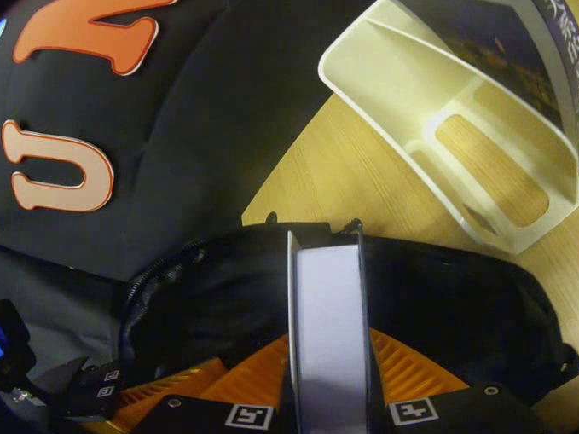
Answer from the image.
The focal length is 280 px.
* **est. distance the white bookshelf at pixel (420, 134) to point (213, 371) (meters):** 0.341
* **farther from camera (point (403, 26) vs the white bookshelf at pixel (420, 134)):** white bookshelf at pixel (420, 134)
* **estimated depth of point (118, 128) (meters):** 0.406
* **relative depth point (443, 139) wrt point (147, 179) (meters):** -0.257
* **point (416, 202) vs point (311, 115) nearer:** point (416, 202)
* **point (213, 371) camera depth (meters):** 0.107
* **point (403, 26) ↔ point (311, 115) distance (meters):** 0.367
